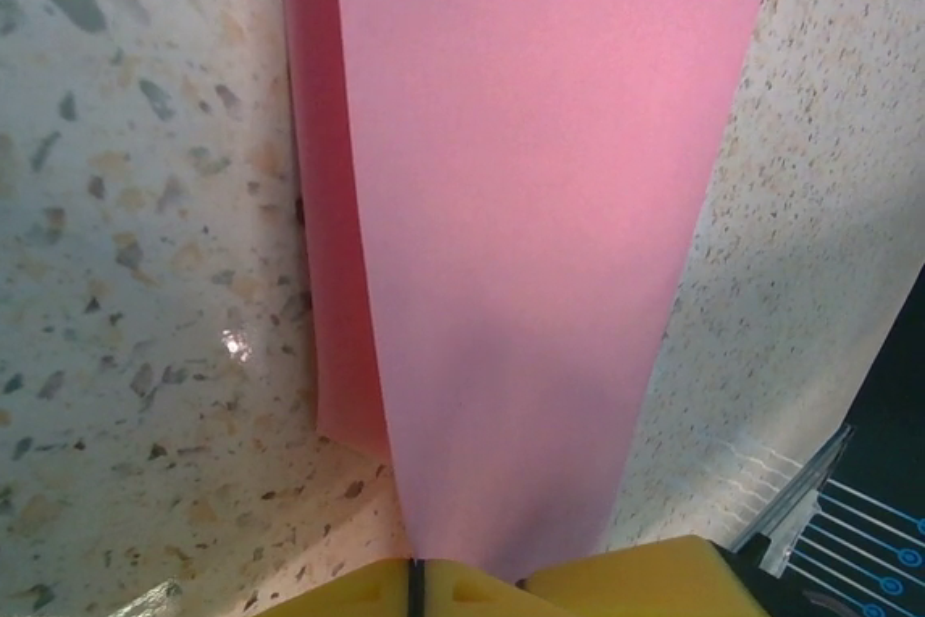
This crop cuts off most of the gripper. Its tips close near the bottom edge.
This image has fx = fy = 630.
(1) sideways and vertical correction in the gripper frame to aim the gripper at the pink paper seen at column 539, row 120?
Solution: Right: 1.7 centimeters, then up: 6.3 centimeters.
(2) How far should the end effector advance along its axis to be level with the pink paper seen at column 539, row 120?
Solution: 3.0 centimeters.
